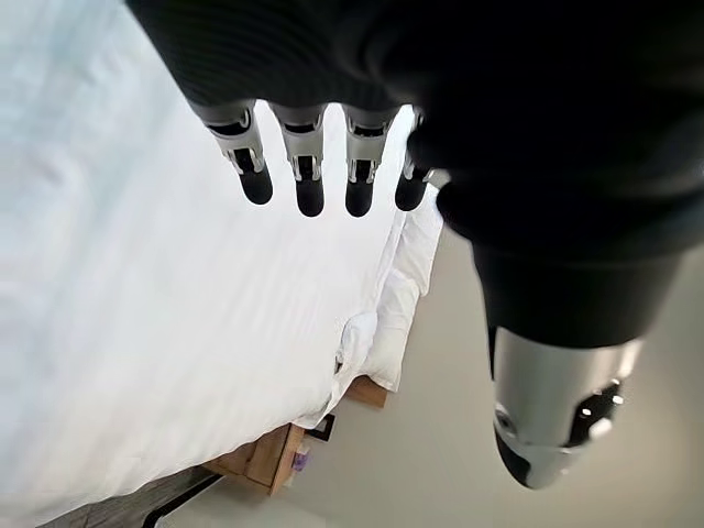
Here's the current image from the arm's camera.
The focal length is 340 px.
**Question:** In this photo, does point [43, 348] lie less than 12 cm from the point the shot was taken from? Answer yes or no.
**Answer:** No.

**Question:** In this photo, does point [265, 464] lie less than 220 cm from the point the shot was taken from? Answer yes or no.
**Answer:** Yes.

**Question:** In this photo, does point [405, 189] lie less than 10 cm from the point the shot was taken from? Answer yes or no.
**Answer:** No.

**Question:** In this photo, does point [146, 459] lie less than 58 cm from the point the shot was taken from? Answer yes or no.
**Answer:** Yes.

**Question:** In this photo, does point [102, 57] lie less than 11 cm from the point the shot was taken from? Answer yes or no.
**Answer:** No.

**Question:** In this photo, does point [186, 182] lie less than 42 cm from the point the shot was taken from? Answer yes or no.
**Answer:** Yes.

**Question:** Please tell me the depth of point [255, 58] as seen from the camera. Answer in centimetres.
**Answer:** About 7.0 cm.

